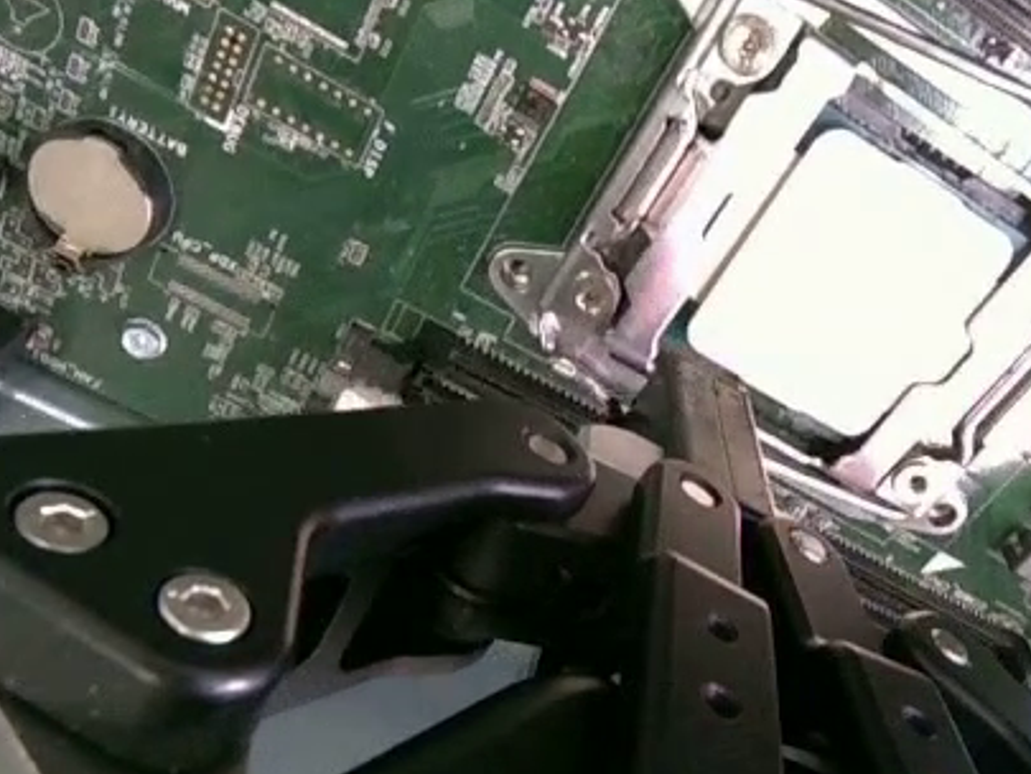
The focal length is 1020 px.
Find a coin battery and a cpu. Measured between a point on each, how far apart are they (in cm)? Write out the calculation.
Coin battery: at (85, 184), depth: about 16.1 cm
Cpu: at (843, 271), depth: about 16.3 cm
Difference in the image plane: about 12.3 cm
Depth difference = 16.3 - 16.1 = 0.2 cm
Straight-line distance = sqrt(difference in the image plane^2 + depth difference^2) = sqrt(12.3^2 + 0.2^2) = 12.3 cm
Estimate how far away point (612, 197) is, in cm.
16.1
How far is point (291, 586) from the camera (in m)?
0.077
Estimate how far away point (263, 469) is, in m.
0.087
